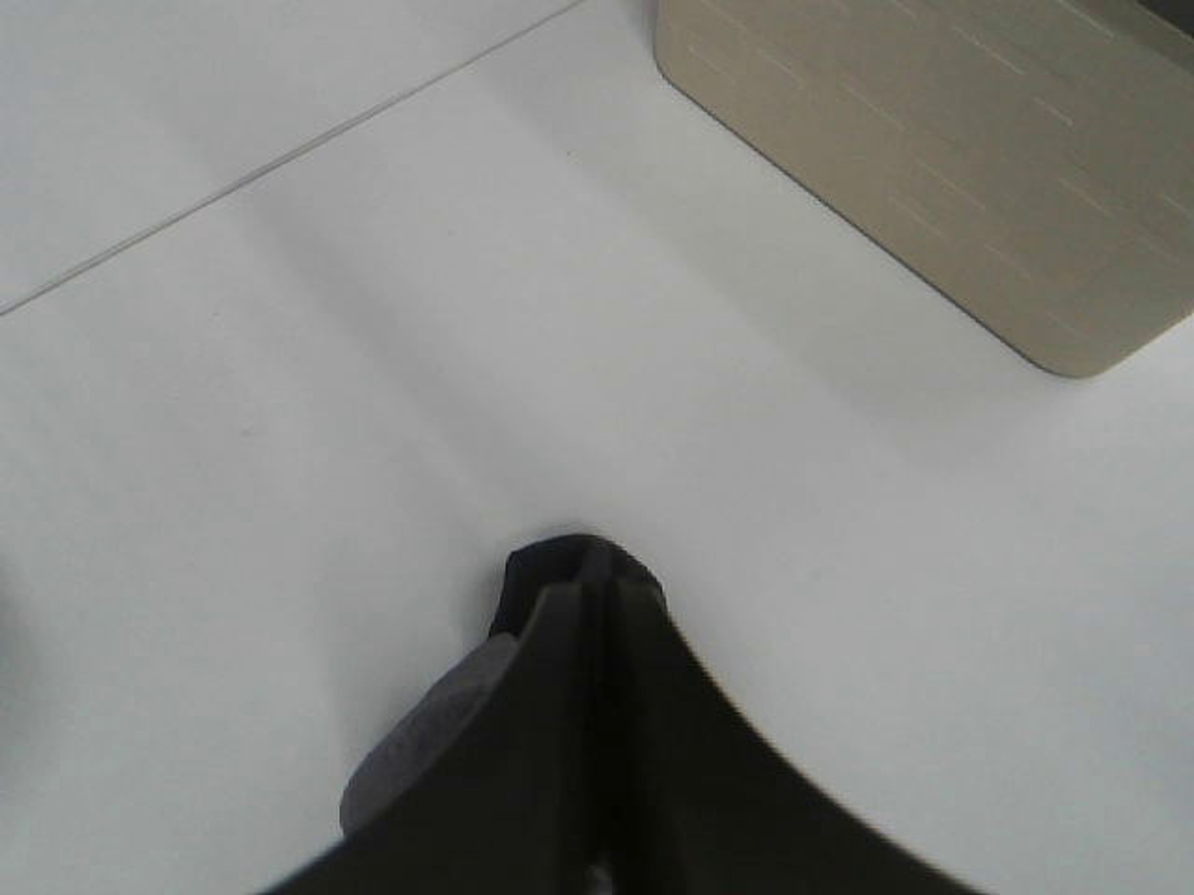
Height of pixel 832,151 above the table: 0.040 m.
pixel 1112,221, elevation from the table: 0.107 m.
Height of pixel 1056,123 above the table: 0.132 m.
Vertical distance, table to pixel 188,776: 0.000 m.
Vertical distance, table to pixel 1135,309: 0.072 m.
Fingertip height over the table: 0.283 m.
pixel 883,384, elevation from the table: 0.000 m.
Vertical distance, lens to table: 0.405 m.
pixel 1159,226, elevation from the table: 0.119 m.
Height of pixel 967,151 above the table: 0.093 m.
